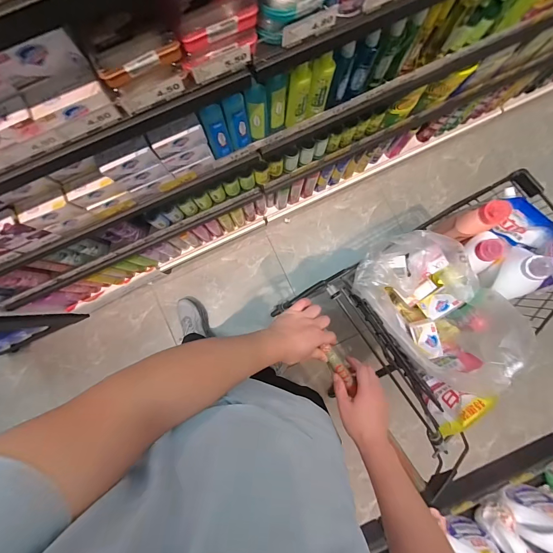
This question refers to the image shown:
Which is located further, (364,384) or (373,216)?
(373,216)

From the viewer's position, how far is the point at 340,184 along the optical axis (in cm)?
150.4

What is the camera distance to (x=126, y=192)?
0.708 metres

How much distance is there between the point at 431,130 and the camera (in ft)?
4.636

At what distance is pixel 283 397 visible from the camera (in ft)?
1.789

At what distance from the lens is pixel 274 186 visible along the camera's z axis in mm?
1092

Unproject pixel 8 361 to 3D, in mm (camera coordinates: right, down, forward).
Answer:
(-1284, 409, 1522)

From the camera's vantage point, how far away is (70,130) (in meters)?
0.469

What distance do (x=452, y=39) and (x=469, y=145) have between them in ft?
3.843

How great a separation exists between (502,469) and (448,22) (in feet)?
6.048

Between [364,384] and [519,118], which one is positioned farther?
[519,118]

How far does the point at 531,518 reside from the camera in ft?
3.879

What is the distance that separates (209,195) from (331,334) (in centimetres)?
60.0

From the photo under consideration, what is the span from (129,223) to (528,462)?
197.9 centimetres

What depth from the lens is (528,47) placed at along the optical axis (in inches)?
40.88

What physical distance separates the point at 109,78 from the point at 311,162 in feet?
2.364

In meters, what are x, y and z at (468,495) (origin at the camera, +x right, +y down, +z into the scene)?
(0.888, 1.016, 1.474)

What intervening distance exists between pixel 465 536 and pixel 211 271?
152.0 centimetres

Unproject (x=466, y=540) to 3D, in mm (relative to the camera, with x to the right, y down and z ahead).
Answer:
(735, 1021, 1229)

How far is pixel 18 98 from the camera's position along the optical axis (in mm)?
430

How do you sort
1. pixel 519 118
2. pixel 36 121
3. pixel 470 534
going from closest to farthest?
pixel 36 121, pixel 470 534, pixel 519 118

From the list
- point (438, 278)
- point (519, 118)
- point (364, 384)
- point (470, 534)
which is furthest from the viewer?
point (519, 118)

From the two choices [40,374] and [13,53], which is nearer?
[13,53]
